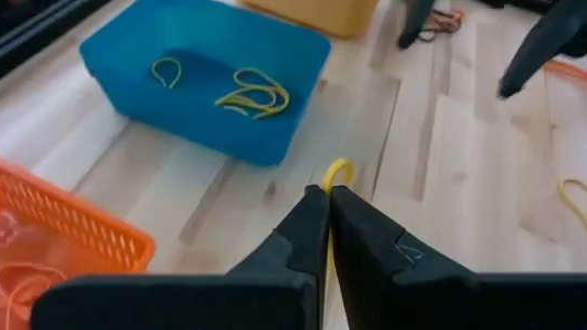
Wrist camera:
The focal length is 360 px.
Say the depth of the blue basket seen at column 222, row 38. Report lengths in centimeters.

36.5 centimeters

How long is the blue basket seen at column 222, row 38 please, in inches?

7.6 inches

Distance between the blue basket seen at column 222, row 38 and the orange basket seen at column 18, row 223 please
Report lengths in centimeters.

23.4 centimeters

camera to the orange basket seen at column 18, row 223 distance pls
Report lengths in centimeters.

24.8 centimeters

